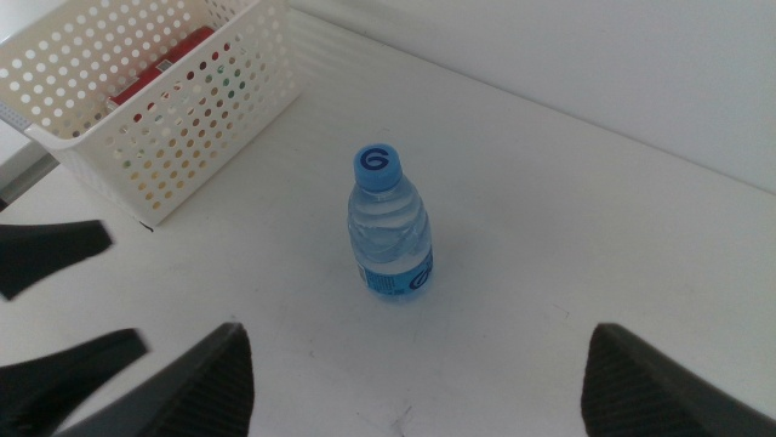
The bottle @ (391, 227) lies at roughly 38.6 centimeters from the camera.
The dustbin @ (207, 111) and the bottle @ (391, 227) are 25.2 centimeters apart.
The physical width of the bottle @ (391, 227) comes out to 5.8 centimeters.
